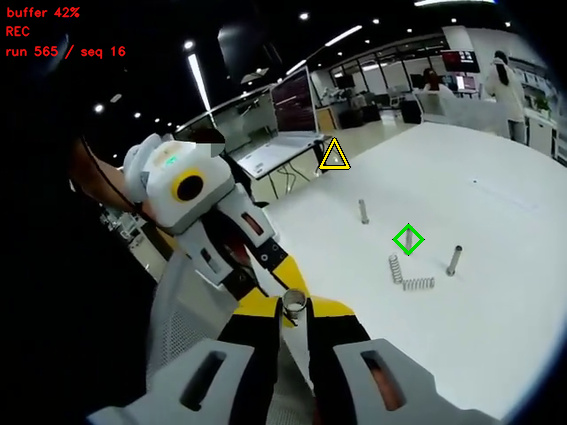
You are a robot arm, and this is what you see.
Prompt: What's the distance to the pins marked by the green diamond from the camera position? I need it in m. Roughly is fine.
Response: 0.3 meters

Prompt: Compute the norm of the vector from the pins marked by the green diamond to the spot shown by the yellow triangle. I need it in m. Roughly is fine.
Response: 3.3 meters

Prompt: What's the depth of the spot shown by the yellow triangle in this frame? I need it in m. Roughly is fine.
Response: 3.3 meters

